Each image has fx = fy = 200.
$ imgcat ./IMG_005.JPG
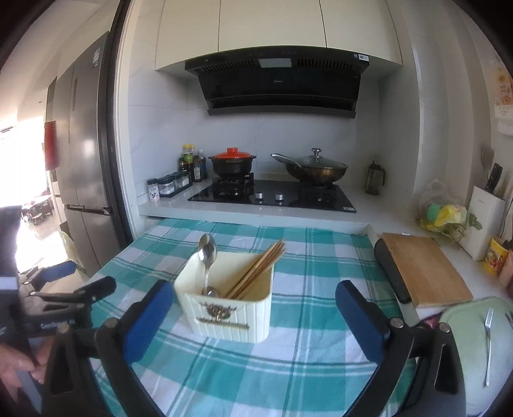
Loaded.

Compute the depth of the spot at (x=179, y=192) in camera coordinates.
1022 mm
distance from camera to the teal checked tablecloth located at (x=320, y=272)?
500 mm
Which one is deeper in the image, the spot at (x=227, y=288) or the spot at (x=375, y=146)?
The spot at (x=375, y=146)
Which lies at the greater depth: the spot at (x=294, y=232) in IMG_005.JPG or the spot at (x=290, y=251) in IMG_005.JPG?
The spot at (x=294, y=232) in IMG_005.JPG
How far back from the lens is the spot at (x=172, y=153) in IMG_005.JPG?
1092 mm
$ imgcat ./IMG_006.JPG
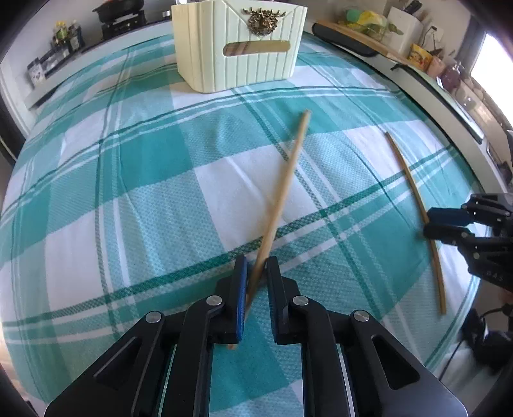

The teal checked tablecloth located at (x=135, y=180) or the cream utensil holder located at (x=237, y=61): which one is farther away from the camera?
The cream utensil holder
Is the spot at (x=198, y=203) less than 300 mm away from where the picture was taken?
Yes
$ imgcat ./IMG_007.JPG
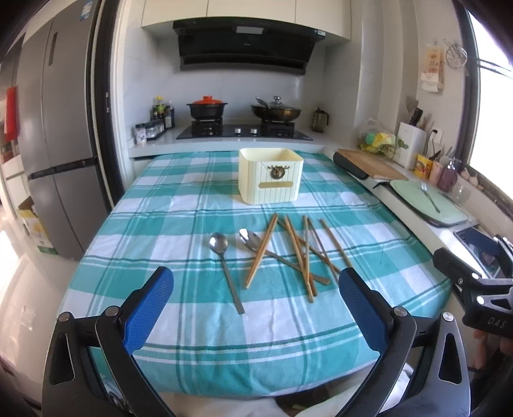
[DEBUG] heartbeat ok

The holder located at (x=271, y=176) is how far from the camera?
502 mm
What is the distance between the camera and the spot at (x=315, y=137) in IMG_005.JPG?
1081 mm
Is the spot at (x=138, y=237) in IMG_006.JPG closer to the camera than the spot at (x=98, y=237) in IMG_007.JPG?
Yes
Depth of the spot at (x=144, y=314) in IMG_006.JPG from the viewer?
101 mm
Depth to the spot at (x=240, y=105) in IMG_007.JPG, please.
1310 mm
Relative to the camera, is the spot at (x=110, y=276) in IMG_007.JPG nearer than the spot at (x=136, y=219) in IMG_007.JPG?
Yes
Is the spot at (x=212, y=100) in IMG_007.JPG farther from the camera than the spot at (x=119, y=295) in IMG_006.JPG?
Yes
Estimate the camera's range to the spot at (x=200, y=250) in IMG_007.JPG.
382 mm
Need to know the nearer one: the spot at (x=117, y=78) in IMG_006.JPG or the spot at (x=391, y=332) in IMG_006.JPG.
The spot at (x=391, y=332) in IMG_006.JPG
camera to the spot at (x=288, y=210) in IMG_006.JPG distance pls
144 mm
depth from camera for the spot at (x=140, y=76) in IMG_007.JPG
800 mm
